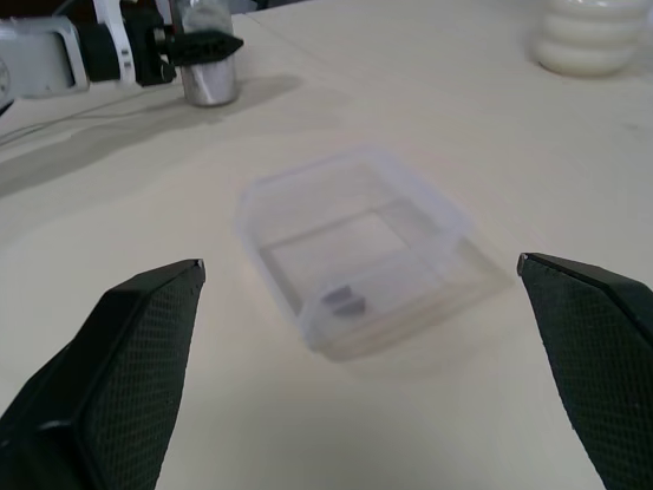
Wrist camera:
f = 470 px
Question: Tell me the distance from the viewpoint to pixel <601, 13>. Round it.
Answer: ~42 cm

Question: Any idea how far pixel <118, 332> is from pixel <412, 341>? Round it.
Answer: ~20 cm

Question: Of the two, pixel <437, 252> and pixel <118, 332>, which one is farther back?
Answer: pixel <437, 252>

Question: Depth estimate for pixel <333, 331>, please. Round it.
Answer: ~25 cm

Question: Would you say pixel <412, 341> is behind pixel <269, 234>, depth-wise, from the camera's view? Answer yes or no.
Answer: no

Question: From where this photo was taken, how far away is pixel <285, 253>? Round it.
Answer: ~30 cm

